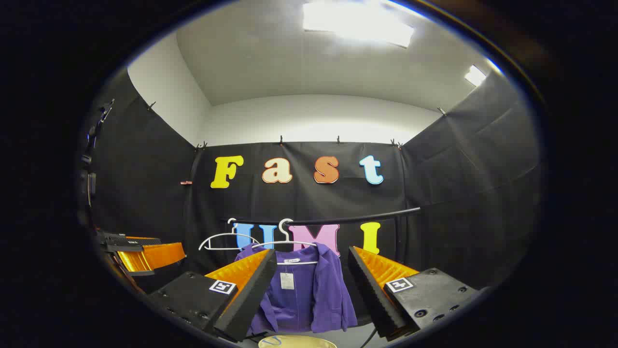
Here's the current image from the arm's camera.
Looking at the surface at [278, 181] and the surface at [245, 123], what sits nearer the lens is the surface at [278, 181].
Measured from the camera, the surface at [312, 89] is 2.19 meters away.
The surface at [381, 89] is at a depth of 2.13 meters.
Of the surface at [240, 94] and the surface at [303, 239], the shallower in depth is the surface at [303, 239].
The range from the camera to the surface at [306, 219] is 1.04 meters.
